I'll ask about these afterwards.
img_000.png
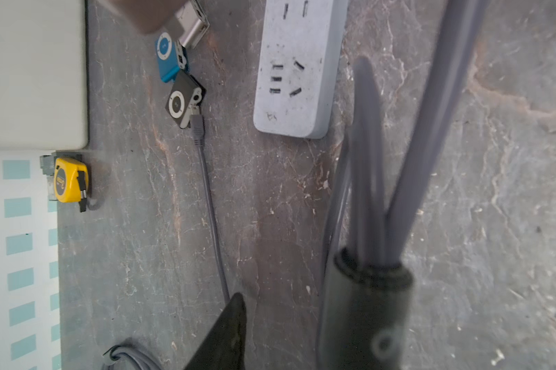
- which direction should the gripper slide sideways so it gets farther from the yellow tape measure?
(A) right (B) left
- (A) right
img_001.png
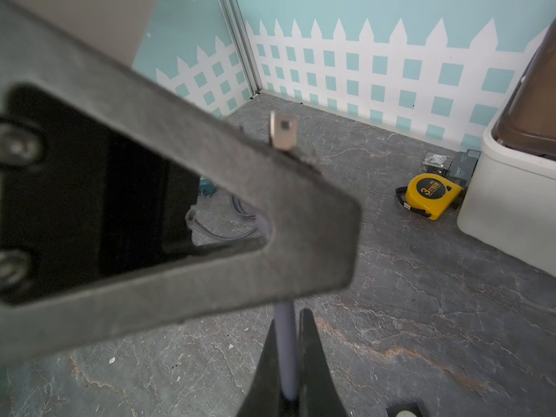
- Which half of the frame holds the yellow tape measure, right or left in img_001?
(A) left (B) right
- (B) right
